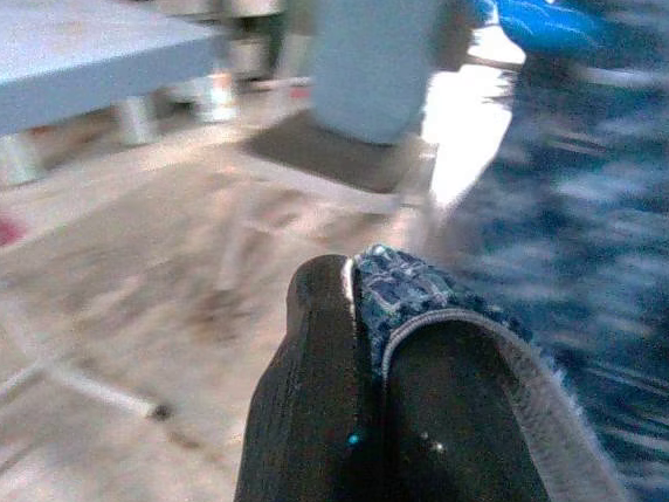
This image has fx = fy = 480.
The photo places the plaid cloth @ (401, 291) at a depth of seventy-six millimetres.
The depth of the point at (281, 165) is nine hundred forty-four millimetres.
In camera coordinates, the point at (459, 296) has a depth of seventy-six millimetres.
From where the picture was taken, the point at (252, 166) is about nine hundred sixty-nine millimetres away.
